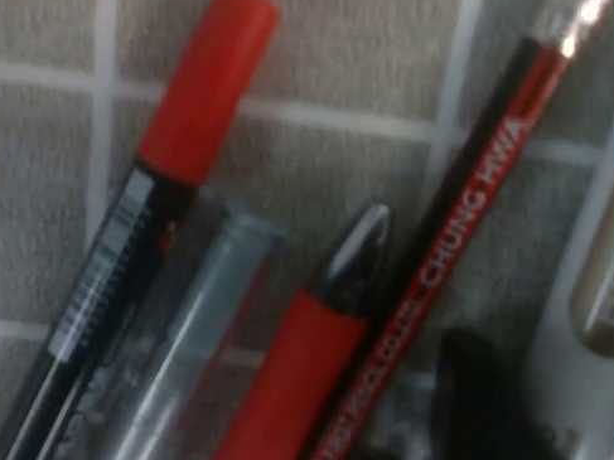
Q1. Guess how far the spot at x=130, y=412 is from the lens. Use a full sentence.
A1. The camera sees the spot at x=130, y=412 at a depth of 10.9 cm.

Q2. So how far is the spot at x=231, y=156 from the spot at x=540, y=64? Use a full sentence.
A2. The distance separating the spot at x=231, y=156 and the spot at x=540, y=64 is roughly 4.2 cm.

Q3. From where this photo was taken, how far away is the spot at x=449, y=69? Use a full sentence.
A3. The spot at x=449, y=69 appears at a camera distance of 10.3 cm.

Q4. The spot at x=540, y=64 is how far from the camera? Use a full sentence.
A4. The spot at x=540, y=64 lies at roughly 10.0 cm from the camera.

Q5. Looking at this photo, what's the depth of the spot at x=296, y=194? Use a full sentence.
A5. The spot at x=296, y=194 sits 10.8 cm from the camera.

